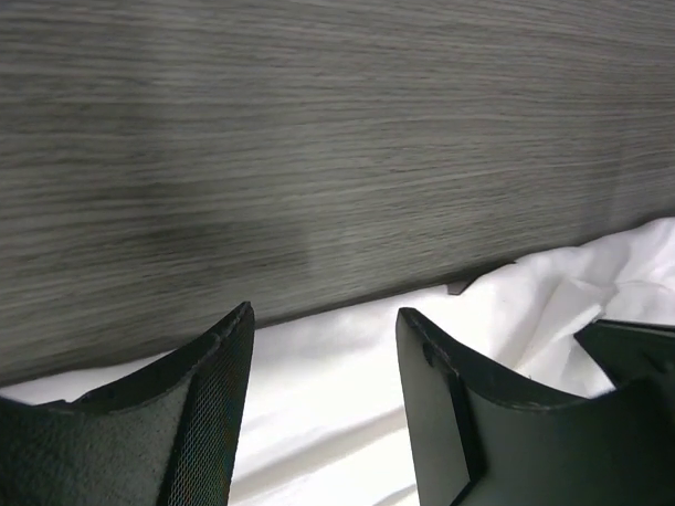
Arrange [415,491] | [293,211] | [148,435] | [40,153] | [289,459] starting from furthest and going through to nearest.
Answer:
[415,491] → [289,459] → [293,211] → [40,153] → [148,435]

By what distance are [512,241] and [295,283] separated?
0.422ft

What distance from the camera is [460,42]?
7.32 inches

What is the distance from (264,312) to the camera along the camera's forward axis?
17.2 centimetres

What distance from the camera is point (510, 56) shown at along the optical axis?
0.202m

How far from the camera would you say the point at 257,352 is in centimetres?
17.0

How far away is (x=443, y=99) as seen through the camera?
0.189 meters

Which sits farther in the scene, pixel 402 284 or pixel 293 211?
pixel 402 284

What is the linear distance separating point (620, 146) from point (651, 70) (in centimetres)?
4.7

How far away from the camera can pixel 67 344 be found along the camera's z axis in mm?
139

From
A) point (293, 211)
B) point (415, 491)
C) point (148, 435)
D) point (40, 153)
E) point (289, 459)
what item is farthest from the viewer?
point (415, 491)

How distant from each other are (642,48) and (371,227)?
20.4cm

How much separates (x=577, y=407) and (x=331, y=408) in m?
0.160

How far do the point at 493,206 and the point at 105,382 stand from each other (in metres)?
0.188

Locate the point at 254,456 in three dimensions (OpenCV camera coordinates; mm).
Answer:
(-35, 85, 179)

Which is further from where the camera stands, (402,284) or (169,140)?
(402,284)

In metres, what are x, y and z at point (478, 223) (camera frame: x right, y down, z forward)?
(0.072, -0.015, 0.219)

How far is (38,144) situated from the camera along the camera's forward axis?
0.123 meters

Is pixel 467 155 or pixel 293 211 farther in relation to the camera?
pixel 467 155

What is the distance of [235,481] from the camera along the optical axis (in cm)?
17.9

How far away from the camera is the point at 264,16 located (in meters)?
0.144

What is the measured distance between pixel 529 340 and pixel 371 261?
0.411 ft

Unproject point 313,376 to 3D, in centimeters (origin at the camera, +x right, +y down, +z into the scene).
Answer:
(-1.0, 5.2, 18.3)
